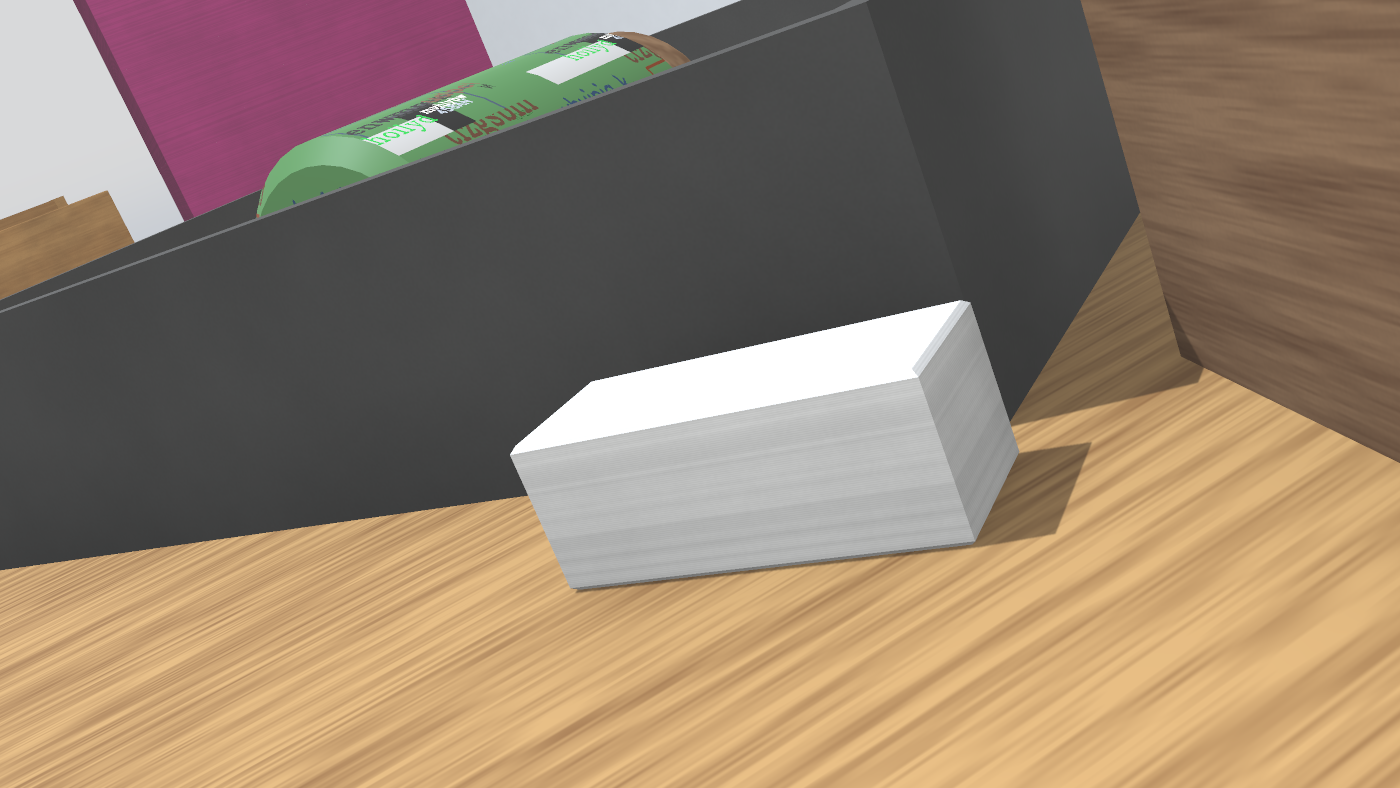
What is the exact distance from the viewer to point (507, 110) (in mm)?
370

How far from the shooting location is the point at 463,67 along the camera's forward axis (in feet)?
6.451

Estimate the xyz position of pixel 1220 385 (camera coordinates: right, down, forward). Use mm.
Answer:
(83, -1, 208)

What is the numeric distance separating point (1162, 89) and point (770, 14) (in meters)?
0.352

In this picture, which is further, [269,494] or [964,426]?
[269,494]

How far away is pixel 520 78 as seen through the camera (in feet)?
1.280

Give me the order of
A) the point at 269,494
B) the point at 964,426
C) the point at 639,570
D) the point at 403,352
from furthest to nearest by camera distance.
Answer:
1. the point at 269,494
2. the point at 403,352
3. the point at 639,570
4. the point at 964,426

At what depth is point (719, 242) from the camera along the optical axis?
0.235 metres

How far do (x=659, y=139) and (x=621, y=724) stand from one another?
10.5 cm

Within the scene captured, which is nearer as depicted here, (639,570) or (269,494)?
(639,570)

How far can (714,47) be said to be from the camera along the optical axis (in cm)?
54.2

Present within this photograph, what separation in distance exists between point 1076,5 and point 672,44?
27.9cm

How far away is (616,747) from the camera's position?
0.174 metres

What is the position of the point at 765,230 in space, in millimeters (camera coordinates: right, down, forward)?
(12, -29, 229)

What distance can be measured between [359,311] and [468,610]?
0.269 ft

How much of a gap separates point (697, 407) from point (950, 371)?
3.9 cm

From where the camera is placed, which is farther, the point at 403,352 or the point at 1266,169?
the point at 403,352

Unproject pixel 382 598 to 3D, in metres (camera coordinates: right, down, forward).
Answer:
(-0.063, 0.041, 0.260)

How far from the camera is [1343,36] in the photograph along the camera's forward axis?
143 mm

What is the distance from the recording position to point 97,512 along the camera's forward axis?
373 mm

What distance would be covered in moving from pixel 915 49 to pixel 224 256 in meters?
0.169

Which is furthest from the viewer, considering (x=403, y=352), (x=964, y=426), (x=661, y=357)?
(x=403, y=352)

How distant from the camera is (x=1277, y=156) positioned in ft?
0.547
